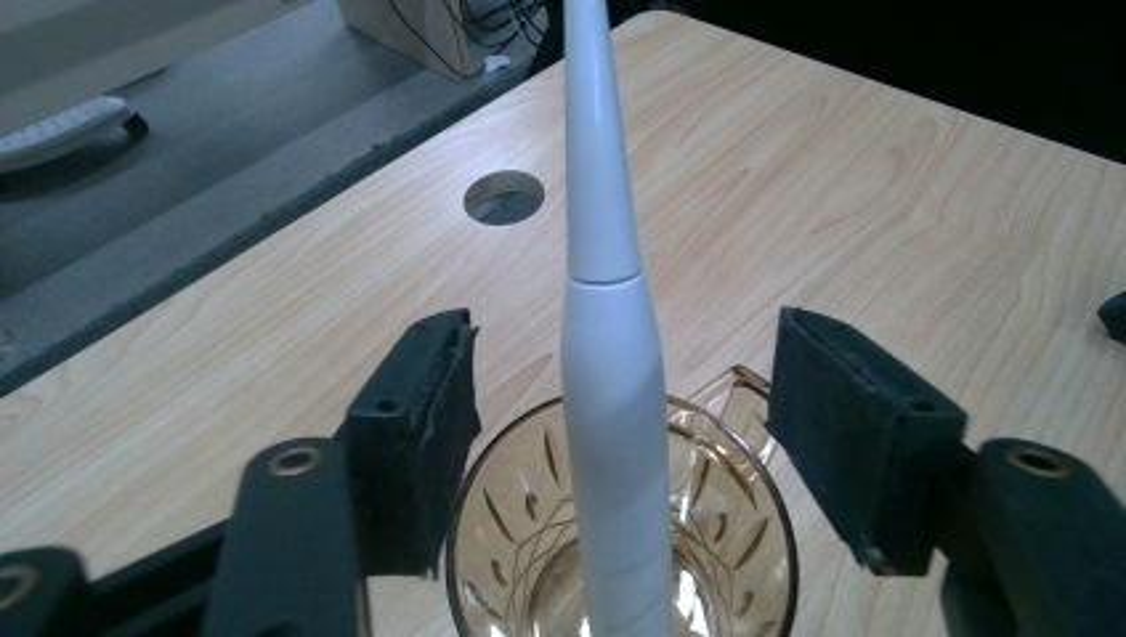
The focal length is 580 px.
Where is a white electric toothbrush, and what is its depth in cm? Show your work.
Location: (612, 341)
Endpoints: (563, 320), (655, 316)
Apparent size = sqrt((655 - 563)**2 + (320 - 316)**2) = 92 px
Physical size ~ 1.9 cm
Depth = focal length * physical size / apparent size = 580 * 1.9 / 92 = 12.0 cm
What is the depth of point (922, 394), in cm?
7.2
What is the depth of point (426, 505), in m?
0.075
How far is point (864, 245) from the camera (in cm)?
30.5
